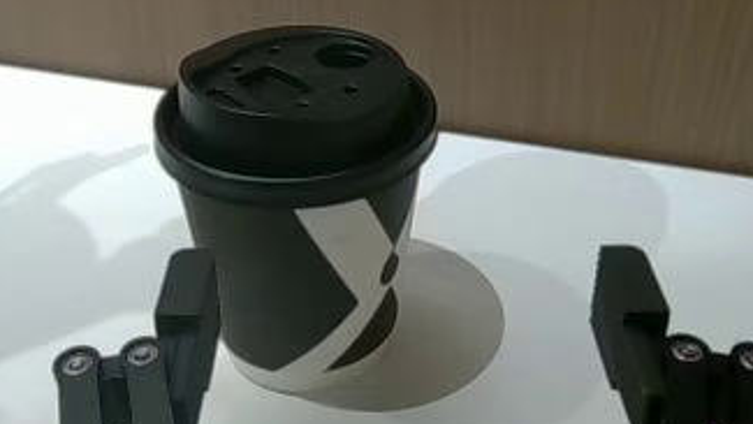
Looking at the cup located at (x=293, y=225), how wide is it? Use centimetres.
7.8
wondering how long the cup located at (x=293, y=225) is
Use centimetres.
11.5
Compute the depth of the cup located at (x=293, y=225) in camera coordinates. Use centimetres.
26.4
